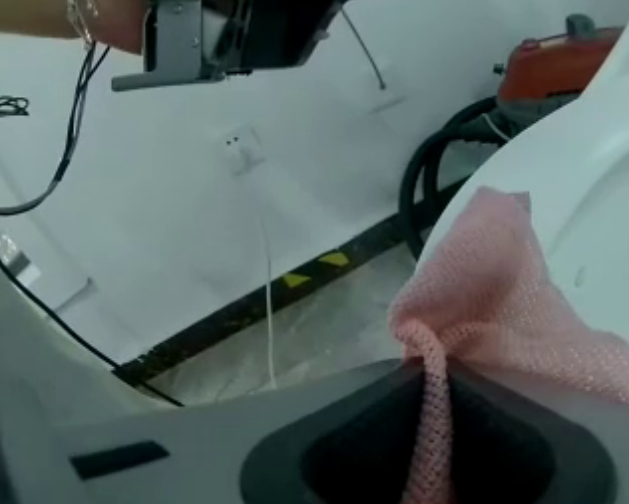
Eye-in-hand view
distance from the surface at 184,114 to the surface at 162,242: 0.293 metres
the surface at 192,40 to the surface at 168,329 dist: 0.846 metres
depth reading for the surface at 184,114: 0.610 metres
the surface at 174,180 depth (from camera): 0.675 metres
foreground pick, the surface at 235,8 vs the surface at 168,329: The surface at 235,8
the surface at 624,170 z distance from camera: 0.172 metres
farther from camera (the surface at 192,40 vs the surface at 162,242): The surface at 162,242
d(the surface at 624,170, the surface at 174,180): 0.780 metres
